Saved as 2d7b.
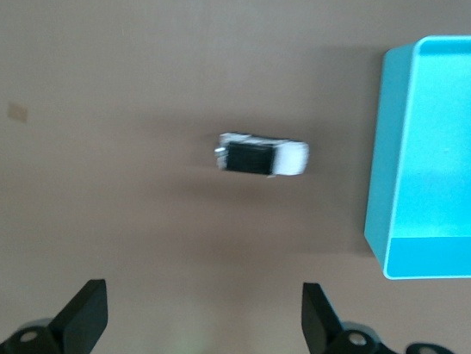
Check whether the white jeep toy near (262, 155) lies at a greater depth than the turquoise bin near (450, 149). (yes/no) no
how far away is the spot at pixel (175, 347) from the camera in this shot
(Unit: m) 0.633
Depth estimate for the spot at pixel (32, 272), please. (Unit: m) 0.579
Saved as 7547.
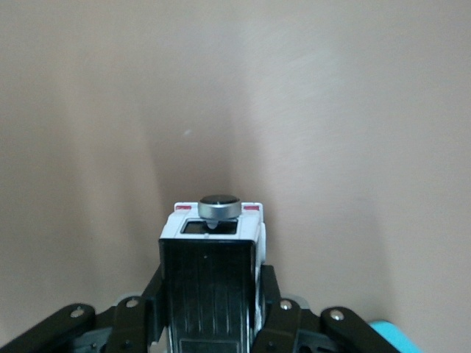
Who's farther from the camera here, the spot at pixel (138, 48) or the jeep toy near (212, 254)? spot at pixel (138, 48)
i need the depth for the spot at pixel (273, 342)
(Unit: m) 0.088
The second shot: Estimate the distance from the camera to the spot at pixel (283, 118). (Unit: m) 0.225
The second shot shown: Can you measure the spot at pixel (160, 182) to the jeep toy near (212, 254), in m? 0.118
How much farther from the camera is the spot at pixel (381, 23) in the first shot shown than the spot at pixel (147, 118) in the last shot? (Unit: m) 0.239
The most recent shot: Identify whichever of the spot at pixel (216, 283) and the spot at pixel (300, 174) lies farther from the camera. spot at pixel (300, 174)
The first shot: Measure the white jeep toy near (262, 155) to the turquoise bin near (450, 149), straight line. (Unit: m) 0.308
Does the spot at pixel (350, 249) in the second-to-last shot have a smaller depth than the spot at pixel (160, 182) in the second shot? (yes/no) no
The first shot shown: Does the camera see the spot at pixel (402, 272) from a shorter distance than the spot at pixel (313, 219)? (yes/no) yes
